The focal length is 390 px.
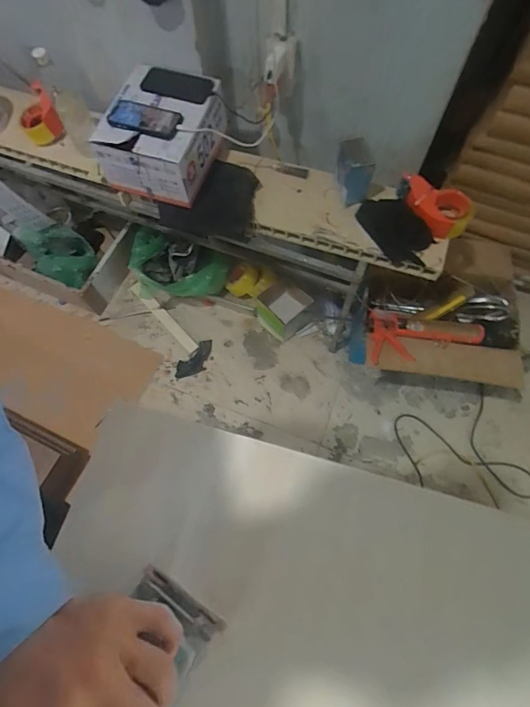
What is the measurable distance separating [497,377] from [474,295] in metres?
0.270

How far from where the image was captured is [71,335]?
145.2cm

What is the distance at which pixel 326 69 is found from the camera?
91.8cm

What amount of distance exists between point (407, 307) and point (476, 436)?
450 mm

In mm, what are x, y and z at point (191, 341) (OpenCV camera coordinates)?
(-258, -41, 1378)

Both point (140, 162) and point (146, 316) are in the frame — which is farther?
point (146, 316)

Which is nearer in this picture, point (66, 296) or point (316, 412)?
point (316, 412)

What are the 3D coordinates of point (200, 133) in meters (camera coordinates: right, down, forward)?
(-0.139, -0.473, 0.846)

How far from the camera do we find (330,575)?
0.411m

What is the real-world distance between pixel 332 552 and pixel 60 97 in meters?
1.062

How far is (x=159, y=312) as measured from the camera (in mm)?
1411

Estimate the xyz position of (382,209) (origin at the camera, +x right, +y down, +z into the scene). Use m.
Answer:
(0.273, -0.336, 0.913)

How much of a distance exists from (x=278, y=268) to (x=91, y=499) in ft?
3.112

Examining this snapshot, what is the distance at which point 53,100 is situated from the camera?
886 mm

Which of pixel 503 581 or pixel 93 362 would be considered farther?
pixel 93 362

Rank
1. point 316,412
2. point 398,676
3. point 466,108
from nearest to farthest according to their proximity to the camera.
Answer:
1. point 398,676
2. point 466,108
3. point 316,412

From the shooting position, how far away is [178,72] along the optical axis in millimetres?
900

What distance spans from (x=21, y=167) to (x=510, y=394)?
160.0 cm

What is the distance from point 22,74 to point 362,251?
1.189 meters

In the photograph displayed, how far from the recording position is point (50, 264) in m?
1.281

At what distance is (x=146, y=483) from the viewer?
451mm

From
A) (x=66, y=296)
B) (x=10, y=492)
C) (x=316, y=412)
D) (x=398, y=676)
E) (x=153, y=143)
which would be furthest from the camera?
(x=66, y=296)

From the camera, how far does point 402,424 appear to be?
1.244 m
